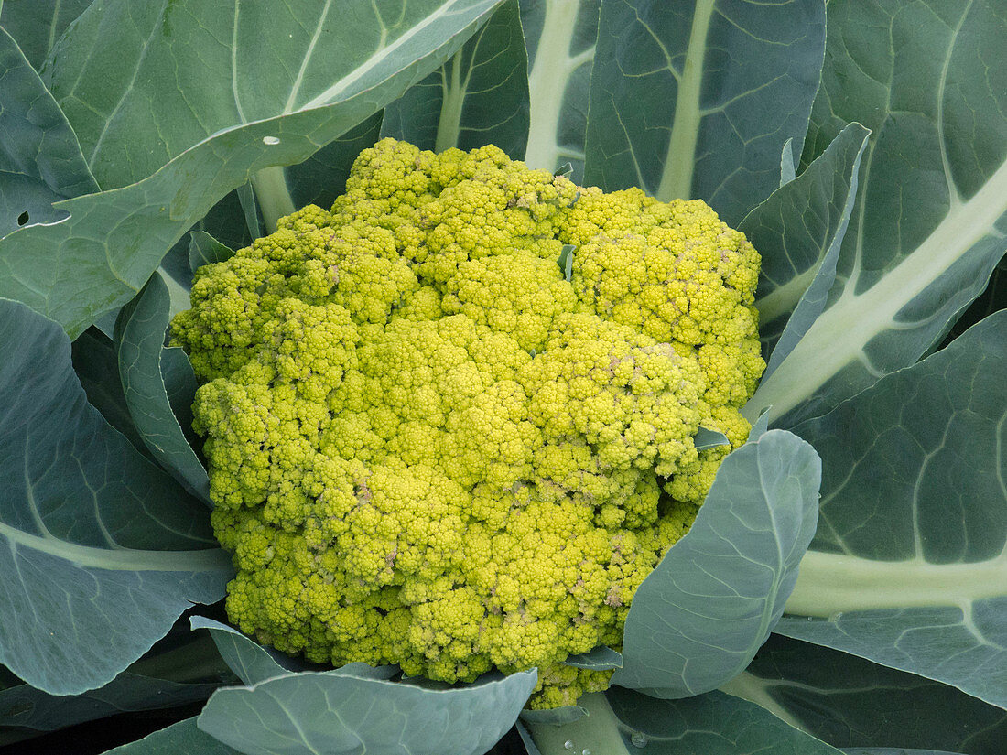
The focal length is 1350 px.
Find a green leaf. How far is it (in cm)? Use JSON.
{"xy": [725, 573], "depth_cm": 35.0}
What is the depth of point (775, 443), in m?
0.329
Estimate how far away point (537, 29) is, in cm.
51.4
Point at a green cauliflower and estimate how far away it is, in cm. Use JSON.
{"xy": [466, 413], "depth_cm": 40.5}
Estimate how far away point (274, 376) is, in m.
0.409
